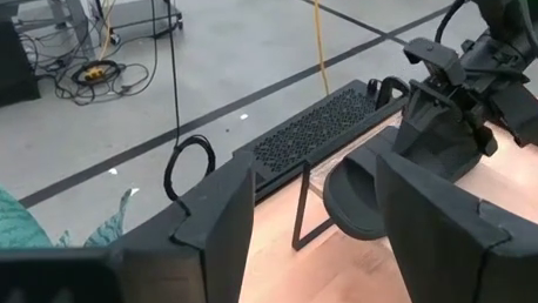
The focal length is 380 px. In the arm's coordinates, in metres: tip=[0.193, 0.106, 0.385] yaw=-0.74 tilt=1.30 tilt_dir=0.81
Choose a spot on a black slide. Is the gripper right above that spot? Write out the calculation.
Black slide: at (358, 199)
Spot straight below the gripper: below the image
Offset right in the image ≈ 0.082 m
Offset up in the image ≈ 0.187 m
Image right, in the arm's axes = (cos(yaw), sin(yaw)) = (cos(-0.74), sin(-0.74)) = (0.738, -0.674)
Image up, in the arm's axes = (-sin(yaw), cos(yaw)) = (0.674, 0.738)
Move = offset right · image right + offset up · image up = 0.082 · (0.738, -0.674) + 0.187 · (0.674, 0.738) = (0.187, 0.083) m
New position = tip + move = (0.193, 0.106) + (0.187, 0.083) = (0.380, 0.189) m
Distance to move = √(0.187² + 0.083²) = 0.205 m
Lined up (within 0.02 m)? 0.205 ≥ 0.02, so no
